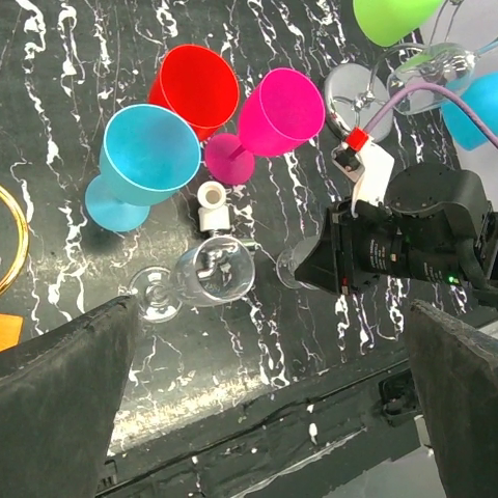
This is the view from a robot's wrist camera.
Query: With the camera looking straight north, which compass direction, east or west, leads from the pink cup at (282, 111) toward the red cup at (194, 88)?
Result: west
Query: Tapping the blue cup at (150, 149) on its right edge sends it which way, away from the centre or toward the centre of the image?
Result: away from the centre
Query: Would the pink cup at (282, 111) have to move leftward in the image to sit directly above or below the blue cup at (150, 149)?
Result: yes
